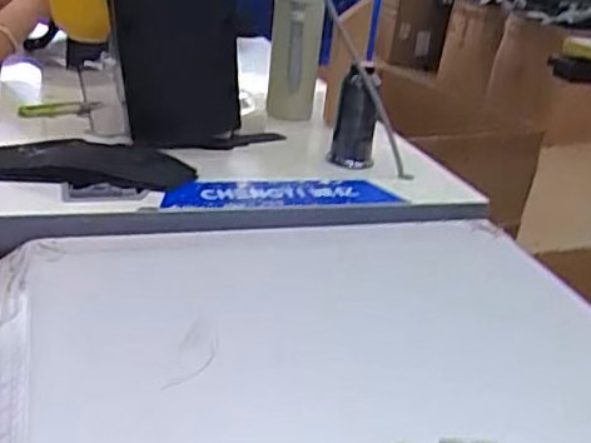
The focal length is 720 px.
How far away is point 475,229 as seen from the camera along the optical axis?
2.621 ft

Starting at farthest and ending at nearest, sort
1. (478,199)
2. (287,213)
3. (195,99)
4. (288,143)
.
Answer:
(195,99), (288,143), (478,199), (287,213)

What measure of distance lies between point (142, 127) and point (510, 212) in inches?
46.52

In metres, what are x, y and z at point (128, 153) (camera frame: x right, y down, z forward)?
(-0.187, -0.076, 0.810)

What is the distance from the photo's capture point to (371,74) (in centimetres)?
87.8

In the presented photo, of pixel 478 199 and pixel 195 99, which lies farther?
pixel 195 99

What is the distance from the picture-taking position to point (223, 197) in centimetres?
77.1

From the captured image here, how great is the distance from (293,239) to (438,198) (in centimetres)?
20.3

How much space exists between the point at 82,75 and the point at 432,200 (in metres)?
0.622

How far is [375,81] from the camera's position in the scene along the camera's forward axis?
2.909 feet

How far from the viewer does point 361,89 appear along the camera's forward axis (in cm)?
85.6

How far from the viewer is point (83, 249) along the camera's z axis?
2.164ft

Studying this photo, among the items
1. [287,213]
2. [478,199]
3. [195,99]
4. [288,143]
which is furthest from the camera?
[195,99]

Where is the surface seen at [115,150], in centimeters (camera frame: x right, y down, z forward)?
(-20.0, -7.9, 80.9)

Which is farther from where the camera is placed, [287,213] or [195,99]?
[195,99]

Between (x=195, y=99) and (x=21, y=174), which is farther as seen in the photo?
(x=195, y=99)

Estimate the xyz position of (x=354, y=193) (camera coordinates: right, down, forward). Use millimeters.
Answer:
(69, -32, 823)

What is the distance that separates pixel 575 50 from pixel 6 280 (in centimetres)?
213.0

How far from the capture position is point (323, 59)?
1.205m

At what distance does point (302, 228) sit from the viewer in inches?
29.26

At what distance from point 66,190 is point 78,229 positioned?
0.071 m

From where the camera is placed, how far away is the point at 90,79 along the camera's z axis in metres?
1.108

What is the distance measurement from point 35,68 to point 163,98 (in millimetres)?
234
